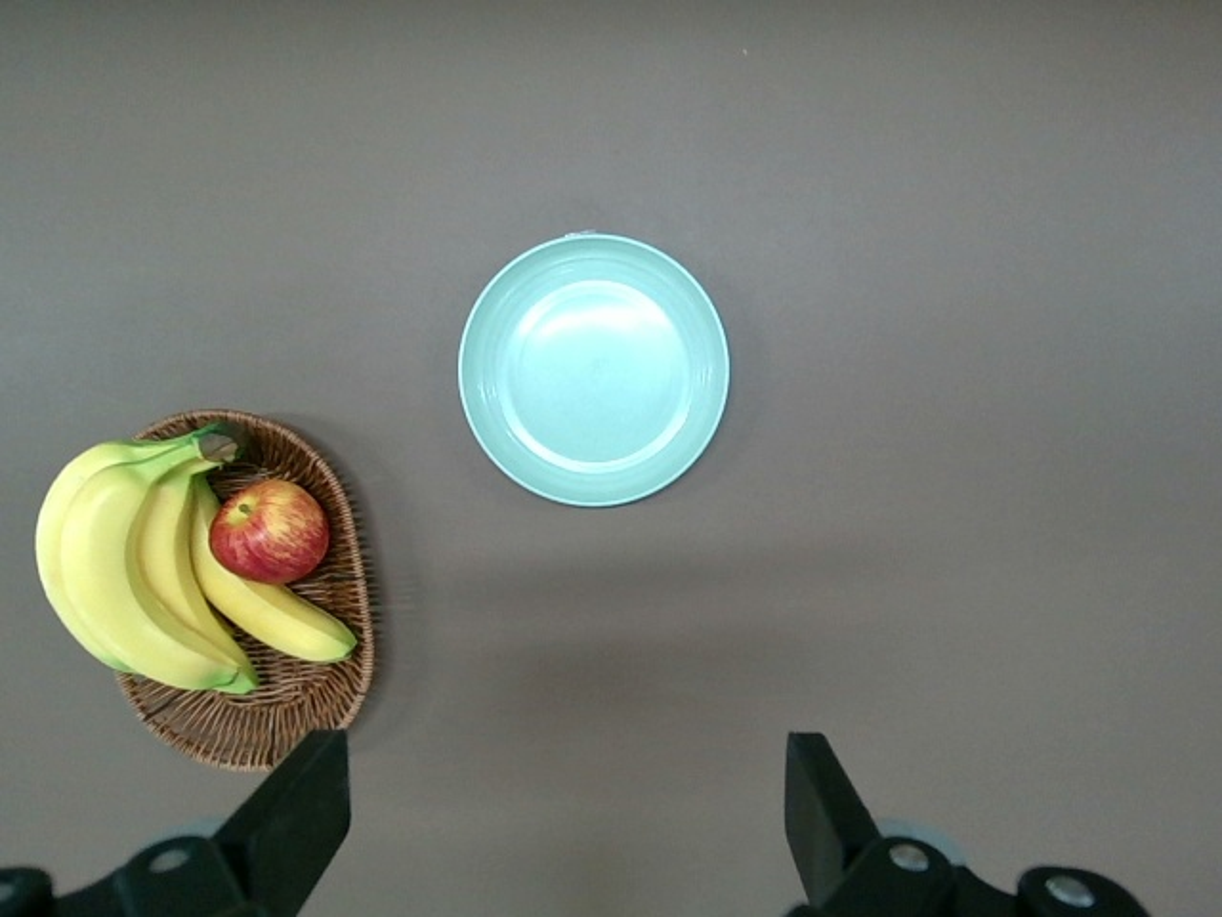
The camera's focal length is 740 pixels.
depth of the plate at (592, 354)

It's 559 millimetres away.

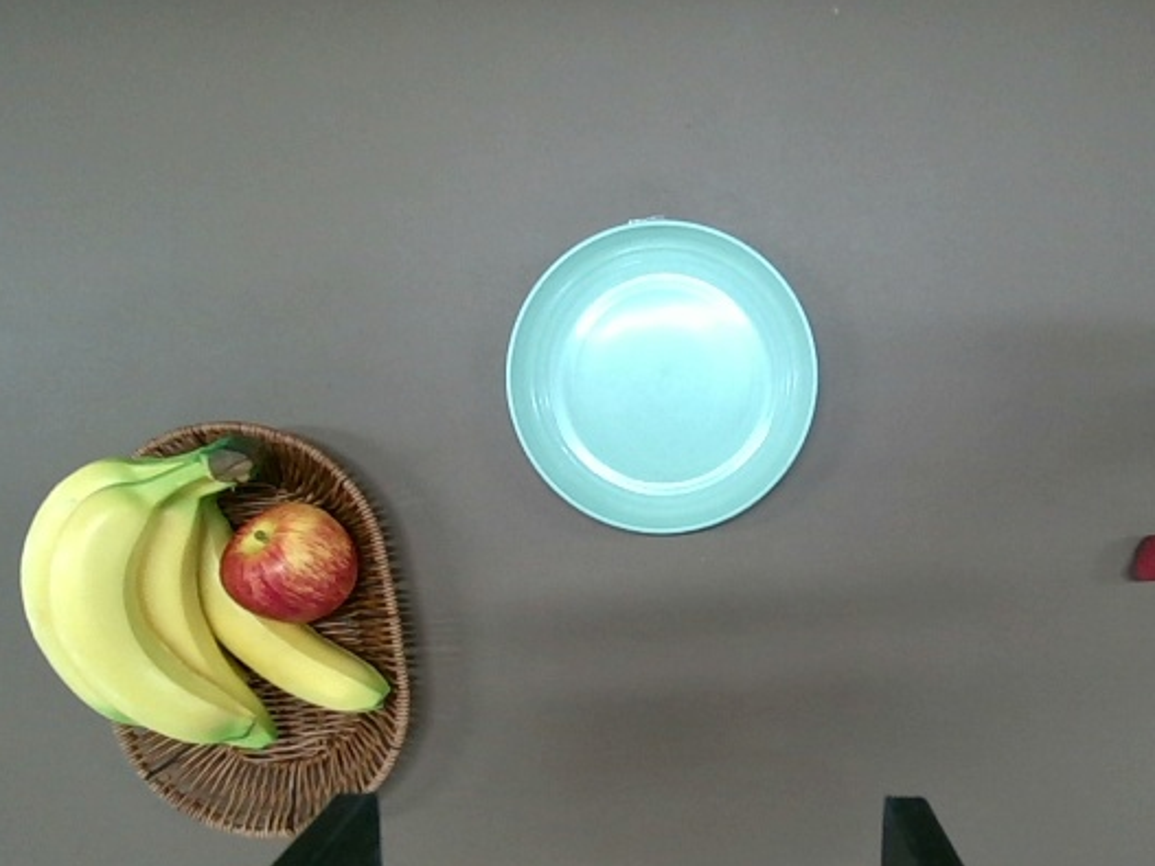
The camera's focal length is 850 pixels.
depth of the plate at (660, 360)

It's 558 millimetres away.

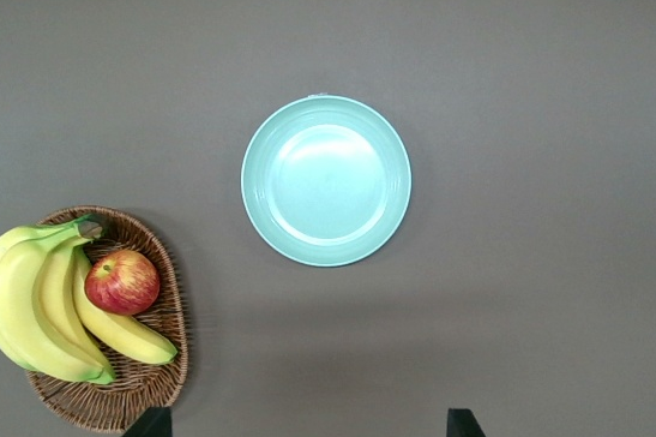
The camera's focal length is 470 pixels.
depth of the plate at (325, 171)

It's 559 millimetres away.

